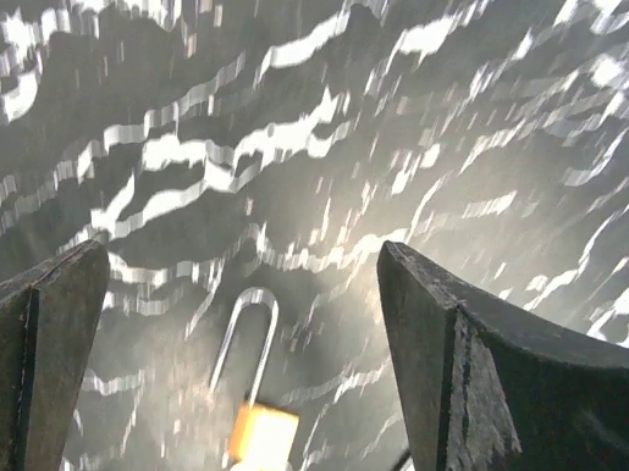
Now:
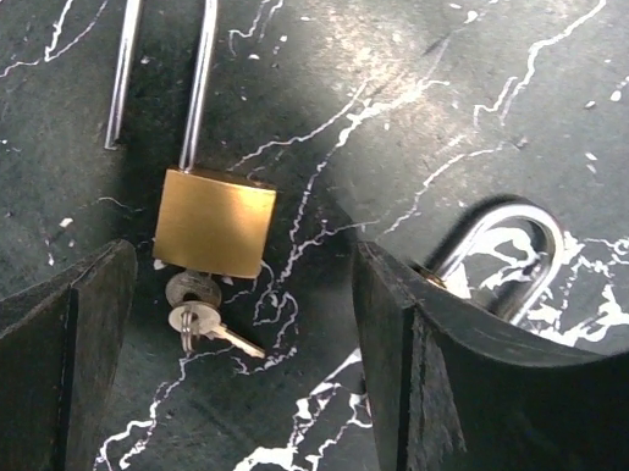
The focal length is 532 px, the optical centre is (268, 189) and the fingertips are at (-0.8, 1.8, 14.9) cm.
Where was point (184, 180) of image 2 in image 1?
[249, 409]
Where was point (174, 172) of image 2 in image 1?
[243, 407]
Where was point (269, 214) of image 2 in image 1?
[294, 432]
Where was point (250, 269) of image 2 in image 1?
[280, 468]
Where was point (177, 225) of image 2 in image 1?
[242, 436]
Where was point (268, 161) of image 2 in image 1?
[296, 398]
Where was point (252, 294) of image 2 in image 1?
out of view
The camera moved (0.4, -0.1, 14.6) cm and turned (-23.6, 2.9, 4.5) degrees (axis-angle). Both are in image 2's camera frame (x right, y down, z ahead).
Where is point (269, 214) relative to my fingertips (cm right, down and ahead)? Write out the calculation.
Same point in image 1: (294, 432)
Lens distortion: small, but the shift is too small to rely on once the turn is undone
Depth by eye ≈ 14.2 cm
Right of the camera = (x - centre x) * depth / focal length = (269 - 268) * 14.2 / 532 = 0.0 cm
Down from the camera = (y - centre y) * depth / focal length = (214 - 189) * 14.2 / 532 = 0.7 cm
From the fingertips = (right, down, depth) - fingertips = (0.0, 0.7, 14.2) - (-0.8, 1.8, 14.9) = (0.8, -1.1, -0.7) cm
Between the fingers? maybe
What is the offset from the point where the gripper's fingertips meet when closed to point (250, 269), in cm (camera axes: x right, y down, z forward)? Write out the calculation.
Same point in image 1: (280, 468)
Lens distortion: too large to triangulate
Depth by eye ≈ 14.5 cm
Right of the camera = (x - centre x) * depth / focal length = (250 - 268) * 14.5 / 532 = -0.5 cm
Down from the camera = (y - centre y) * depth / focal length = (269 - 189) * 14.5 / 532 = 2.2 cm
From the fingertips = (right, down, depth) - fingertips = (-0.5, 2.2, 14.5) - (-0.8, 1.8, 14.9) = (0.3, 0.4, -0.4) cm
Between the fingers? yes
